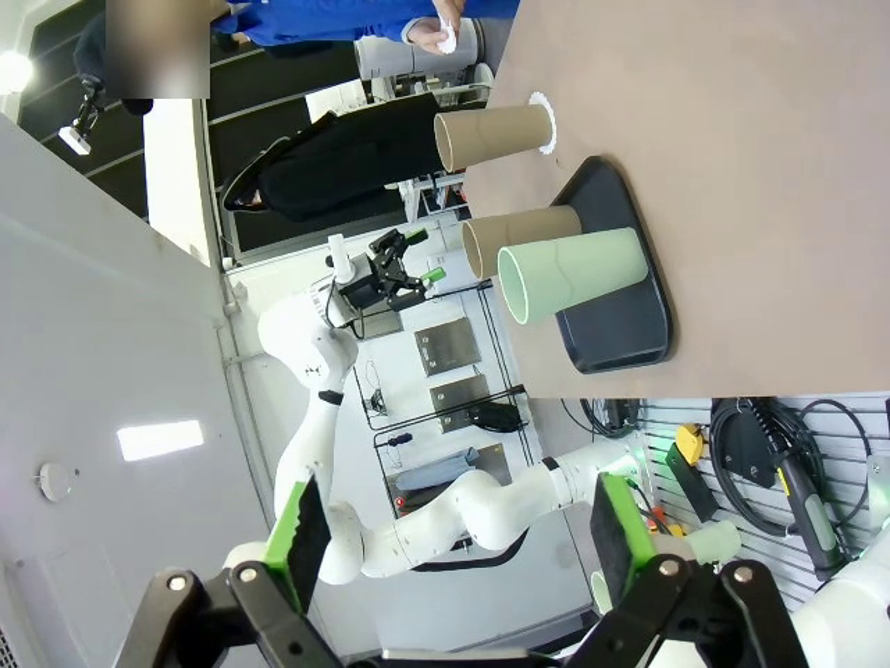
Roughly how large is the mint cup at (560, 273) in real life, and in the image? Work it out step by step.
Physical size ≈ 16.8 cm
Edges: (502, 289), (642, 251)
Size in pixels = sqrt((642 - 502)^2 + (289 - 251)^2) = 145 px
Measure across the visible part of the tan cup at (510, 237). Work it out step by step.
Physical size ≈ 16.9 cm
Edges: (465, 253), (576, 216)
Size in pixels = sqrt((576 - 465)^2 + (253 - 216)^2) = 117 px
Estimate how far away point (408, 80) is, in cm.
327.3
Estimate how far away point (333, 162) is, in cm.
235.7
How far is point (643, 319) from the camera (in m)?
0.591
